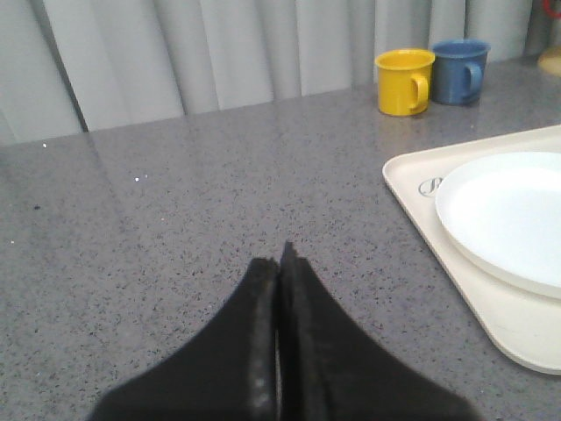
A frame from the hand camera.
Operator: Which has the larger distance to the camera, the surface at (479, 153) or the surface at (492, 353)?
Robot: the surface at (479, 153)
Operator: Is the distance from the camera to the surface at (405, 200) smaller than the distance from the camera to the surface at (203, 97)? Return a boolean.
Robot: true
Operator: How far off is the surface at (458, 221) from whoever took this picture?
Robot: 0.389 metres
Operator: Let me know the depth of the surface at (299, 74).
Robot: 0.704 metres
